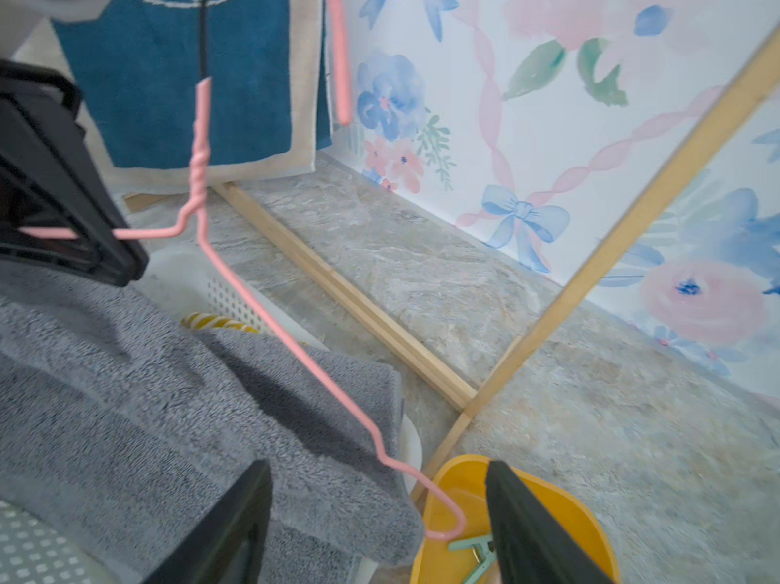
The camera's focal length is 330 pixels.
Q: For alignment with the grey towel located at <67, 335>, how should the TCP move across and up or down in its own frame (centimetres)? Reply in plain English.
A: To line the gripper up with the grey towel located at <67, 335> in its own frame, it should move 19.5cm to the left and 2.6cm down.
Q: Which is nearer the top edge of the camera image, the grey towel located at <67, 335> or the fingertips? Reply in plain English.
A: The grey towel located at <67, 335> is nearer the top of the camera image than the fingertips.
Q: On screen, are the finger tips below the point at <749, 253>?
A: Yes.
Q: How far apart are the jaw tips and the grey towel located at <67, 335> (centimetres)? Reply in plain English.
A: The straight-line distance between the gripper tips and the grey towel located at <67, 335> is 22.3cm.
